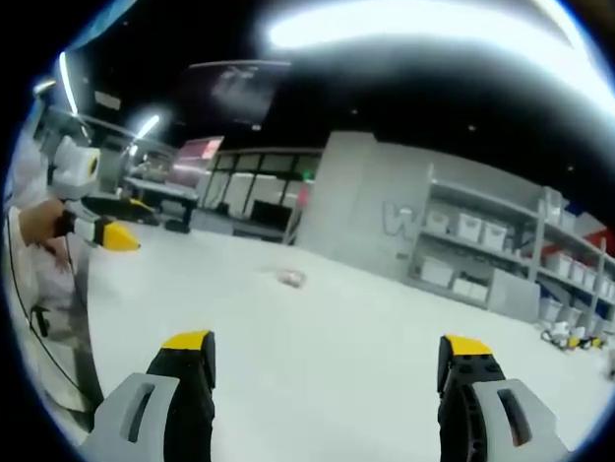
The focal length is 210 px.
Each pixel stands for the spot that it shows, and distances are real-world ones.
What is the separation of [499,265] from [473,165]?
147.2cm

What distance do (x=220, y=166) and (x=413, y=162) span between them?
4319 mm

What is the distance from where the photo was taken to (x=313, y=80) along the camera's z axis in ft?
7.605

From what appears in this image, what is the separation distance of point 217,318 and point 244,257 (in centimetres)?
38.7

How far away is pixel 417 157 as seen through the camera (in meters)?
2.682

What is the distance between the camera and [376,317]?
0.385 metres

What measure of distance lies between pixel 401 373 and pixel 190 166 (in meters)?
0.925

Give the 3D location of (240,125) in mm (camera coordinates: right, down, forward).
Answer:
(-256, -398, 689)

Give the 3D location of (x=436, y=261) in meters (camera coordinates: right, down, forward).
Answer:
(1.505, 0.346, 2.096)

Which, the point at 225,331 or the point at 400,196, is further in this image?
the point at 400,196

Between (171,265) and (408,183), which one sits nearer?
(171,265)

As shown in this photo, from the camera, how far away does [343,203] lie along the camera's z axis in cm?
300.8

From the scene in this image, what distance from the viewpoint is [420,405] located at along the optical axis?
0.410ft

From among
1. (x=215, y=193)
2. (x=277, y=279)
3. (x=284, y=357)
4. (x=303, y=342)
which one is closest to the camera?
(x=284, y=357)

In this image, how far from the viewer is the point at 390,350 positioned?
24.7 cm

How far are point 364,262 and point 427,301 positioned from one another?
215.0 cm

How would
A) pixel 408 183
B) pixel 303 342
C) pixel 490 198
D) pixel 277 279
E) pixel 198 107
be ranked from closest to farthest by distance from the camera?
pixel 303 342
pixel 277 279
pixel 198 107
pixel 490 198
pixel 408 183

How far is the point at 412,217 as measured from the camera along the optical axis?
263.7 centimetres

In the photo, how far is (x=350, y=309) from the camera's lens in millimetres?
400

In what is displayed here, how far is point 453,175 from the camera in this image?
2.384 m

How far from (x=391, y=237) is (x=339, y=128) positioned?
201.9cm

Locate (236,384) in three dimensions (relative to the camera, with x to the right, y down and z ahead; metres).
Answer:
(-0.058, 0.118, 0.123)

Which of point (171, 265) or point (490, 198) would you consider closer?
point (171, 265)
